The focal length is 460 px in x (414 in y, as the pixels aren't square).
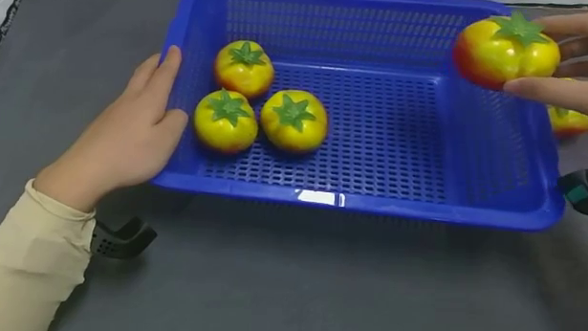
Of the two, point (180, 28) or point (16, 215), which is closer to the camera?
point (16, 215)

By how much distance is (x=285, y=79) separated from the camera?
56.2cm

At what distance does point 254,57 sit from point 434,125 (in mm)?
219

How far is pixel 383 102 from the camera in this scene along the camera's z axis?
1.834 ft

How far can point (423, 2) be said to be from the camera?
1.809ft

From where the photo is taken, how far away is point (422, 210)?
39.8cm

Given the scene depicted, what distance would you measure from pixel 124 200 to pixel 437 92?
0.383m

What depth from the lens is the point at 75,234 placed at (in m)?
0.348

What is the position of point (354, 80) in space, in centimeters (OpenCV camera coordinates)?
(7.1, -11.4, 56.7)

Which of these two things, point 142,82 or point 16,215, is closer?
point 16,215

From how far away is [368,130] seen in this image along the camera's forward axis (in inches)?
21.24

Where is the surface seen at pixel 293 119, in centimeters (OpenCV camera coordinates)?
(-0.1, -5.1, 46.7)

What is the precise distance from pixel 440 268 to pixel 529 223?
11.0 centimetres

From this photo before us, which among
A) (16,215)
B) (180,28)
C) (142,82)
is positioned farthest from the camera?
(180,28)

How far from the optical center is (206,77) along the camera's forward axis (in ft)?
1.682

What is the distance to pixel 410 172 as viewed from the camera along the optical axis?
1.723 ft

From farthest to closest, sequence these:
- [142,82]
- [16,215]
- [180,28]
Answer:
[180,28] → [142,82] → [16,215]

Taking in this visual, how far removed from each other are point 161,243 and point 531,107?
0.370 m

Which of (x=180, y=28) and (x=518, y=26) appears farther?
(x=180, y=28)

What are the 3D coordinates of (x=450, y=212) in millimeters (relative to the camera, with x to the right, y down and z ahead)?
(121, 39, 405)

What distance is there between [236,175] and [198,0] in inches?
8.40

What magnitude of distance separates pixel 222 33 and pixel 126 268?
30.2 cm

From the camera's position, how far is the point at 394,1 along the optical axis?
55.1cm
